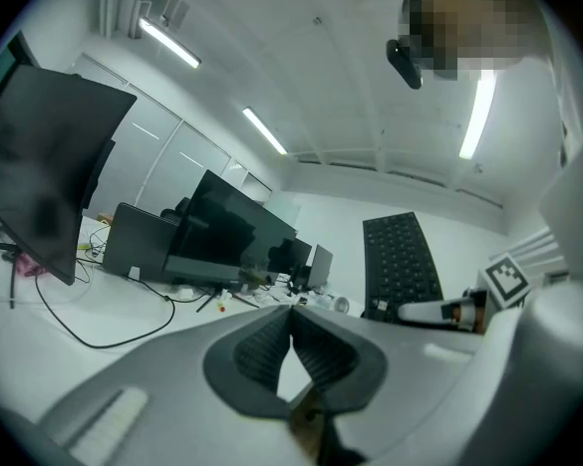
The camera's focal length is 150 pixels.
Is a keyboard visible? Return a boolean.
true
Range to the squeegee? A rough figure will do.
I'd need a view that shows the squeegee, and this one doesn't.
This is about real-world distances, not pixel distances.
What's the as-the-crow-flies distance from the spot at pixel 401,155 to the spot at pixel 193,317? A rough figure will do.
Close to 3.9 meters.
